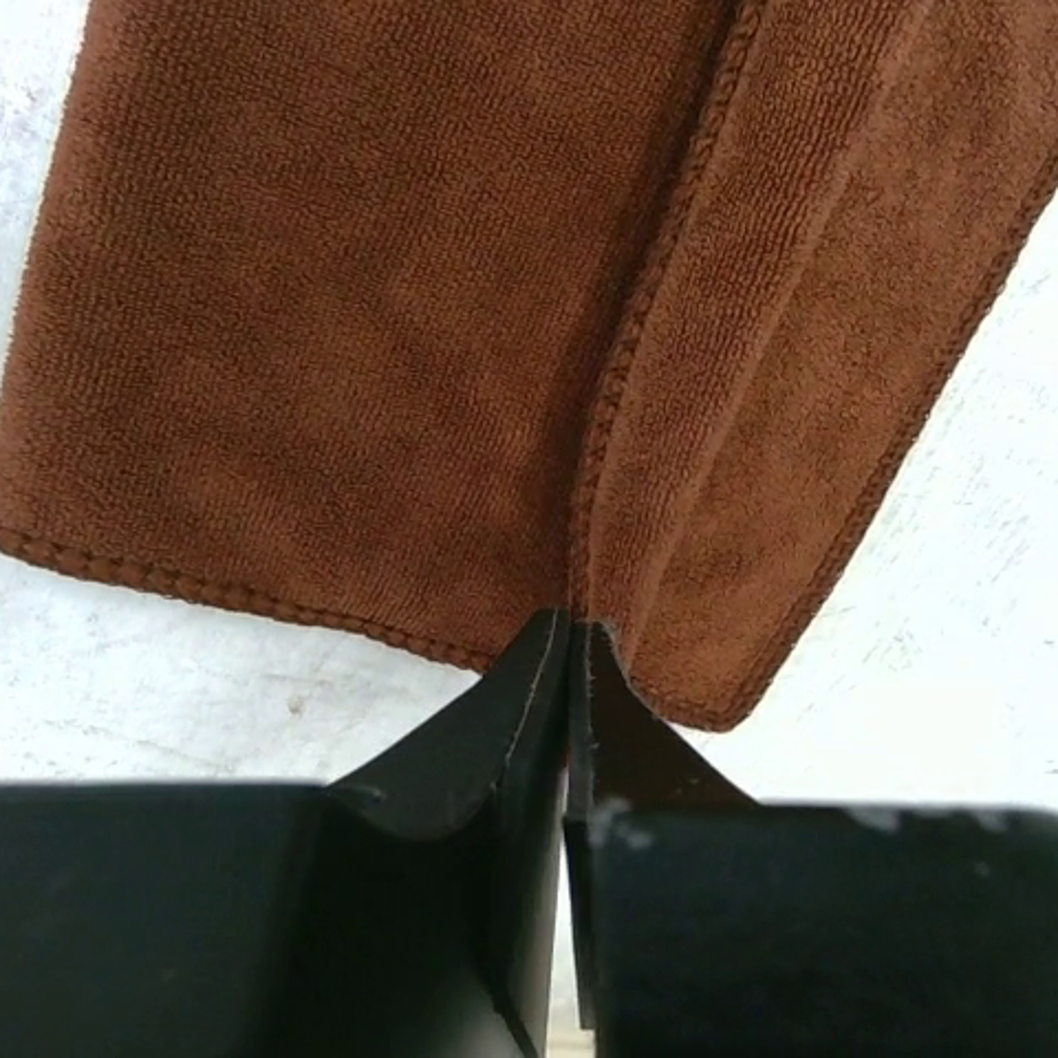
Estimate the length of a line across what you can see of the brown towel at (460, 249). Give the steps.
Real span: about 15.7 cm
Endpoints: (55, 151), (950, 368)
Span in the image = sqrt((950 - 55)^2 + (368 - 151)^2) = 921 px
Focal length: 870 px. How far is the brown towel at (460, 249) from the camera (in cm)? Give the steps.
Depth = focal length * real span / span in the image = 870 * 15.7 / 921 = 14.8 cm
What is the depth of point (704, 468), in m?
0.159
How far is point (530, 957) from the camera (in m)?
0.093
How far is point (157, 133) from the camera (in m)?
0.119
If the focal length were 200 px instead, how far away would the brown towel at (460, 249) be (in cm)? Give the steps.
Depth = focal length * real span / span in the image = 200 * 15.7 / 921 = 3.4 cm
